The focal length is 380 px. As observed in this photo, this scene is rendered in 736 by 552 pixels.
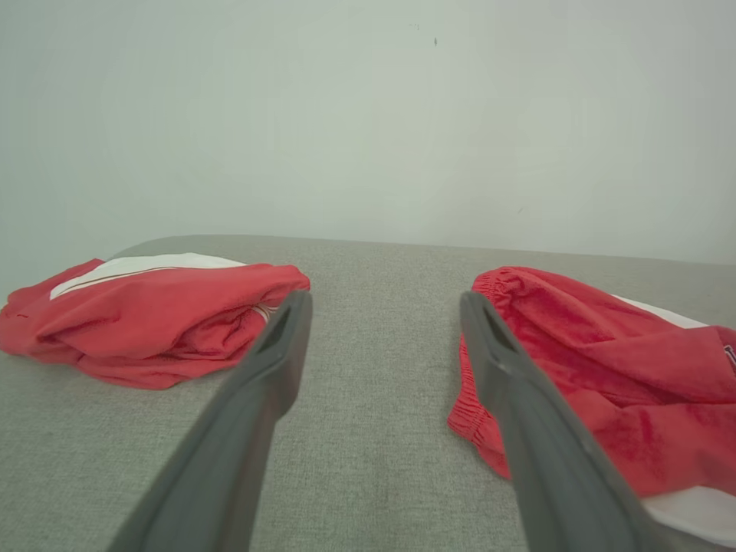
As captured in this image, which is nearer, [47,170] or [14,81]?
[14,81]

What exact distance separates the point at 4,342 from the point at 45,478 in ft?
0.48

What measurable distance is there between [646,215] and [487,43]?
1.359 feet

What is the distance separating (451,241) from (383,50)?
0.33 meters

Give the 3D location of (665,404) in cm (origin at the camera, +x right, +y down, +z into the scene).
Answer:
(18.0, 7.8, 22.3)

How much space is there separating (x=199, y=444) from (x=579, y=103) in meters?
0.68

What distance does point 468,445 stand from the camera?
22.4 cm

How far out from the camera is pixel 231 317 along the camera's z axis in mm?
271

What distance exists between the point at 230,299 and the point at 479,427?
18.1 centimetres

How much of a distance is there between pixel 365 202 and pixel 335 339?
38.3cm

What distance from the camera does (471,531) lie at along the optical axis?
188 millimetres

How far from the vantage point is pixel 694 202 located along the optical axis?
639 millimetres

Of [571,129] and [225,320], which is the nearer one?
[225,320]

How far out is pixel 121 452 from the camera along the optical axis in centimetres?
21.8

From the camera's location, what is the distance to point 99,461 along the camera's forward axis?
0.21 metres

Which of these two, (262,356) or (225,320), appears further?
(225,320)

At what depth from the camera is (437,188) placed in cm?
62.6

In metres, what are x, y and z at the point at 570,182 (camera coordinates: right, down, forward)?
(0.340, -0.158, 0.622)

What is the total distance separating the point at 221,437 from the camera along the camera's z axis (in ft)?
0.21

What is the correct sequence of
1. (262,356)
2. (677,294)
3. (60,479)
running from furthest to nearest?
1. (677,294)
2. (60,479)
3. (262,356)

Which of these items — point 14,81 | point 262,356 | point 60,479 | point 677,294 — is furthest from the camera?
point 14,81

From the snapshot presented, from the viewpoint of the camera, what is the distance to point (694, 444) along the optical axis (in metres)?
0.20

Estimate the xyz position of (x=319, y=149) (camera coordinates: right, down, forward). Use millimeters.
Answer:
(-78, -203, 597)
